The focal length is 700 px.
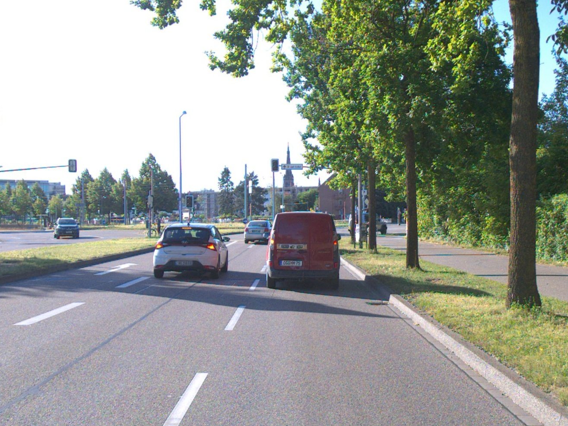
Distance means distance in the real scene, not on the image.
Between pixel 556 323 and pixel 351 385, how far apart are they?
14.1ft

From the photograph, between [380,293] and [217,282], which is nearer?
[380,293]

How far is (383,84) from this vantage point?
58.0 ft

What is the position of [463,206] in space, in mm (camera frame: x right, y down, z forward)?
(8312, -299, 32050)

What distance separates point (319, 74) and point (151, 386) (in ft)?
80.7

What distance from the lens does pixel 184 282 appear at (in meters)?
18.0

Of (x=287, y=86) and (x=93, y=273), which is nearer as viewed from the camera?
(x=93, y=273)

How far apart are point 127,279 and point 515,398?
14007 mm

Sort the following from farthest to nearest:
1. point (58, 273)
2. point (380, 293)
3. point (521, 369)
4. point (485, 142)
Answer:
point (58, 273) > point (485, 142) > point (380, 293) > point (521, 369)

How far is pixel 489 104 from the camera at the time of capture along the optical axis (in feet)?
57.0

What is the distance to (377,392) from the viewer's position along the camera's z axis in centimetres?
656

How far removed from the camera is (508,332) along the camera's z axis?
8.78 meters

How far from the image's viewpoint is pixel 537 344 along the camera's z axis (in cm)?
785

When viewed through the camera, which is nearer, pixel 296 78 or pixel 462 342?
pixel 462 342

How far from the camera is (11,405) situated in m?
6.03

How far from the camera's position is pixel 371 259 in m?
26.3

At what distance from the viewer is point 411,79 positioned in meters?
17.5

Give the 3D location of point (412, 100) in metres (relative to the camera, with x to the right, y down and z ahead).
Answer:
(4.00, -3.36, 21.74)

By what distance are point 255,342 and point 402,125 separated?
32.0 ft

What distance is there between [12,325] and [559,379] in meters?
7.94

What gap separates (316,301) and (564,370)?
797 centimetres

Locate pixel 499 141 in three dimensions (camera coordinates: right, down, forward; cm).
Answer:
(534, -170, 1716)

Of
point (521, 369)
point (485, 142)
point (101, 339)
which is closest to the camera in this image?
point (521, 369)
